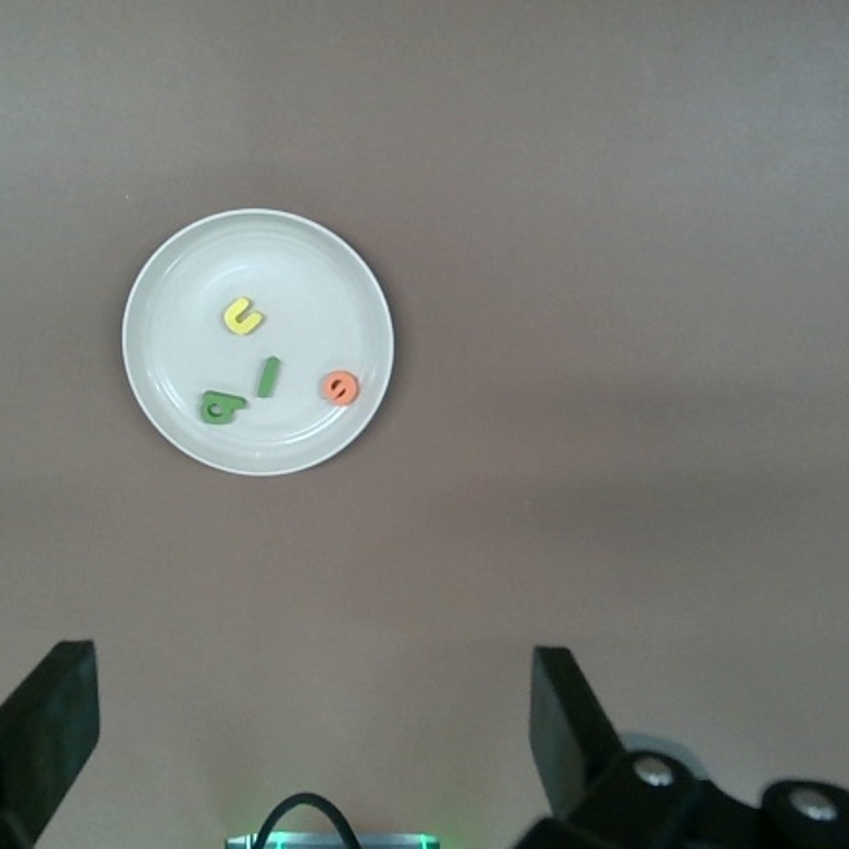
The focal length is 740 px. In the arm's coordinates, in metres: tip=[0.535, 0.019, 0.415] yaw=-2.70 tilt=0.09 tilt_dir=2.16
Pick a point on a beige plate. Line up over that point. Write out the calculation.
Beige plate: pixel (174, 295)
Going straight down, the gripper lands at: (342, 361)
Error right in the image ≈ -0.123 m
Error up in the image ≈ 0.053 m
Image right, in the arm's axes = (cos(yaw), sin(yaw)) = (cos(-2.70), sin(-2.70)) = (-0.904, -0.427)
Image up, in the arm's axes = (-sin(yaw), cos(yaw)) = (0.427, -0.904)
Move = error right · image right + error up · image up = -0.123 · (-0.904, -0.427) + 0.053 · (0.427, -0.904) = (0.134, 0.005) m
Target = tip + move = (0.535, 0.019) + (0.134, 0.005) = (0.669, 0.024) m
Length of the move = √(0.134² + 0.005²) = 0.134 m
Lined up already (within 0.02 m)? 0.134 ≥ 0.02, so no
